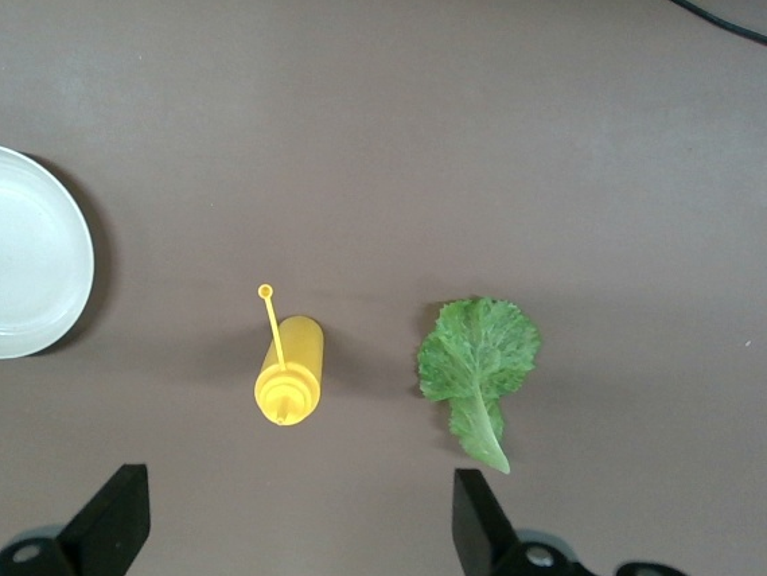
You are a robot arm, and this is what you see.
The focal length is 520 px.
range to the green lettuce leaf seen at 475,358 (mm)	502
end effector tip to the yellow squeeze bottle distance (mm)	208
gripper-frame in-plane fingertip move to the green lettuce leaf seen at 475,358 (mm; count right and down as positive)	[144, 45]
